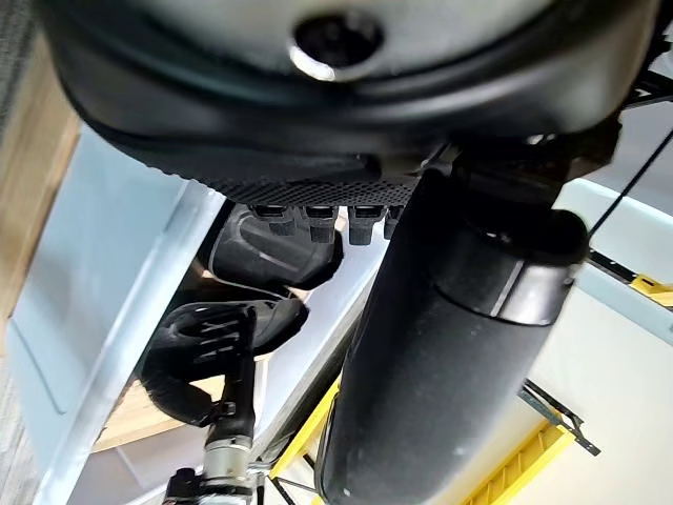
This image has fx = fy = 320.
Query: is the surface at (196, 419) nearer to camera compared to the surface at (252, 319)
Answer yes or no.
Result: yes
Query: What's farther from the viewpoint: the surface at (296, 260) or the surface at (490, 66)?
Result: the surface at (296, 260)
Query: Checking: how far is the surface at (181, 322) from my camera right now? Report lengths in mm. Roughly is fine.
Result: about 390 millimeters
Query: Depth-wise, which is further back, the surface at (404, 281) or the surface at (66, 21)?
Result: the surface at (404, 281)
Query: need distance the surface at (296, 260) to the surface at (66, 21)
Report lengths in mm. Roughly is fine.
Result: about 457 millimeters
